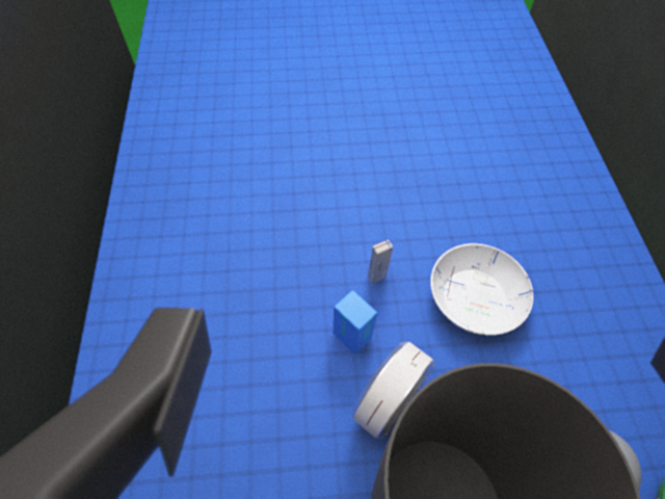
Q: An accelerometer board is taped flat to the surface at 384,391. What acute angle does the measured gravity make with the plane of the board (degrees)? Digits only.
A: 66
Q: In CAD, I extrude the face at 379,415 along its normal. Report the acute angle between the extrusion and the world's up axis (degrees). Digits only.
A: 51
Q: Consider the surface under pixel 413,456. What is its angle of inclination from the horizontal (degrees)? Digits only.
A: 0
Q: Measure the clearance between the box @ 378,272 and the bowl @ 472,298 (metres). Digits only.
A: 0.046
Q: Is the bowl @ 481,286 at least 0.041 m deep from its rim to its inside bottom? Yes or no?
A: No.
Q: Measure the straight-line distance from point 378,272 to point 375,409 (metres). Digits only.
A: 0.163
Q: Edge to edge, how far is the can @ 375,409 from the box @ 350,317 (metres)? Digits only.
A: 0.033
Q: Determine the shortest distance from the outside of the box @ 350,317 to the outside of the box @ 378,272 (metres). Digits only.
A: 0.048
